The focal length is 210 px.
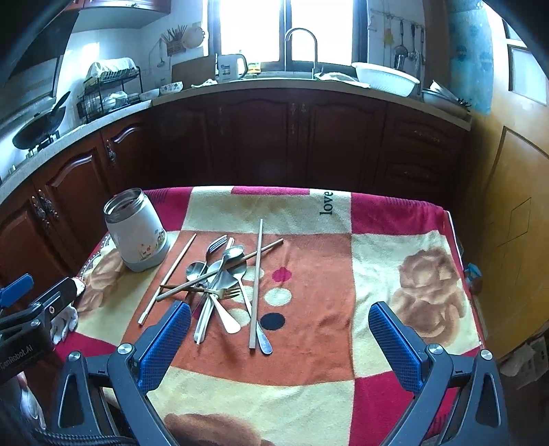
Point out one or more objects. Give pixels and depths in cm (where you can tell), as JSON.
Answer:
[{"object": "wooden door", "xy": [508, 213]}, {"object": "table", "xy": [395, 213], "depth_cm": 38.8}]

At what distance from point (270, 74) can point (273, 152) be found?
71.8cm

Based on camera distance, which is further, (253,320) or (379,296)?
(379,296)

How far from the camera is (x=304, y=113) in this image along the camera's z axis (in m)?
0.836

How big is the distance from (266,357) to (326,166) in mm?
971

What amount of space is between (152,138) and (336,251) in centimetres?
119.9

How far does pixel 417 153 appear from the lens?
2.720 ft

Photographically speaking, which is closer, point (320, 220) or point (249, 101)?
point (320, 220)

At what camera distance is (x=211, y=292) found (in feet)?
0.963

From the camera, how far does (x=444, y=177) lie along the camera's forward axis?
2.814ft

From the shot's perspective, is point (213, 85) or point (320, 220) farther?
point (213, 85)

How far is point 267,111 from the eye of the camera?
85.5cm

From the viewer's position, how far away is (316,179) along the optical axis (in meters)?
1.067

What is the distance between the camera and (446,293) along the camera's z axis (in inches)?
10.87

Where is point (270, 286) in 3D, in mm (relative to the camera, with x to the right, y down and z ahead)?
(-9, 66, 321)

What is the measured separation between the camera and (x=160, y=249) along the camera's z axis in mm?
347

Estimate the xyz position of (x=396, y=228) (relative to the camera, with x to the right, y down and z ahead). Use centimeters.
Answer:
(24.2, -3.0, 37.7)

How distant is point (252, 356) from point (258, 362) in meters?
0.012
